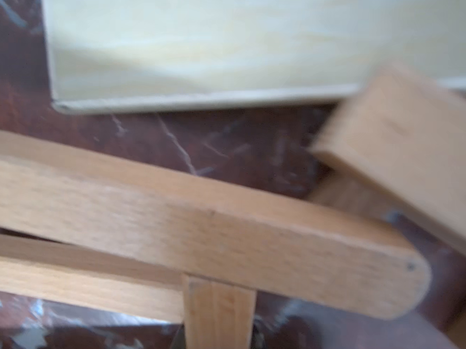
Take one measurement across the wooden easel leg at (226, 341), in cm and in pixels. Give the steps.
Real size ≈ 1.8 cm
Opposite edges: (186, 341), (249, 341)
Size in pixels = 249 − 186 = 63 px
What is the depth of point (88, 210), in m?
0.057
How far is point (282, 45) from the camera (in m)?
0.067
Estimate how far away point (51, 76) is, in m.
0.086
